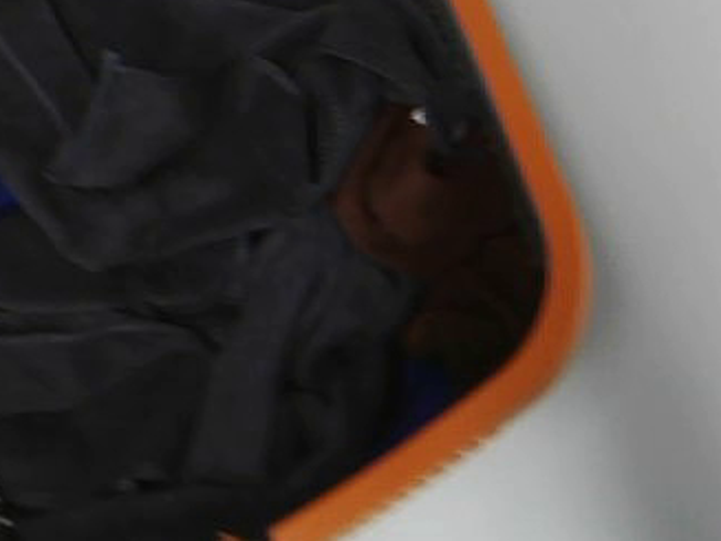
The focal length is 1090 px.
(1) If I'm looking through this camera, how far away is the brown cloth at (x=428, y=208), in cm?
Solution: 39.8
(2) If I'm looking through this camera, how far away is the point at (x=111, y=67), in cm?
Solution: 39.8
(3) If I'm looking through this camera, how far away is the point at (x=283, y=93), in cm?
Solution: 45.8
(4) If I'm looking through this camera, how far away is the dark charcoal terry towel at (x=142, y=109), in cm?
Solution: 41.5
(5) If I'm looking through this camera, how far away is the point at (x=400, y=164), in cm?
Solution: 41.4
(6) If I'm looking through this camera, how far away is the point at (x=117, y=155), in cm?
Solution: 42.6
